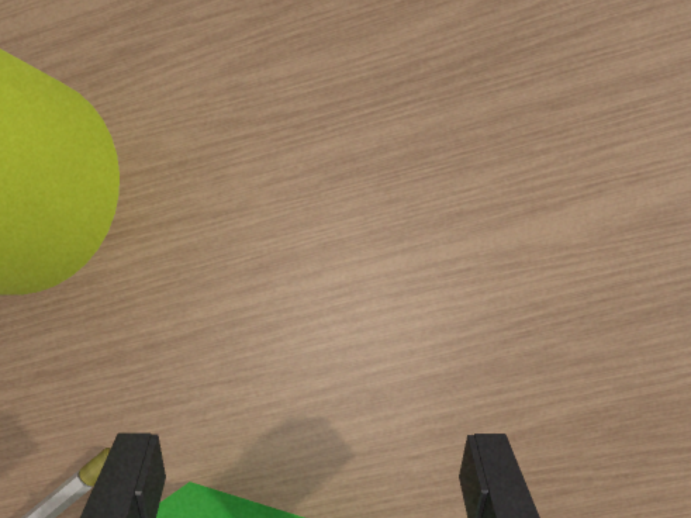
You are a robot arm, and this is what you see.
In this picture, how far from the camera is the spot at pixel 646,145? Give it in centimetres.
Approx. 18.2 centimetres.
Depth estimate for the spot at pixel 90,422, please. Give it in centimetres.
Approx. 20.5 centimetres.
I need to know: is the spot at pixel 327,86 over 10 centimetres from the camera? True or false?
True.
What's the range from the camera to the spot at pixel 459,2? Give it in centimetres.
Approx. 19.4 centimetres.
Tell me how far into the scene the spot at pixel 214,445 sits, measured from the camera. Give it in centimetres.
Approx. 19.8 centimetres.
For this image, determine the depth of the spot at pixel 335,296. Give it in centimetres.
Approx. 19.4 centimetres.
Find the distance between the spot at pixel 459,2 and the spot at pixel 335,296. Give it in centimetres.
Approx. 9.5 centimetres.
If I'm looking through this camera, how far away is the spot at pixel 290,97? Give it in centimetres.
Approx. 20.0 centimetres.
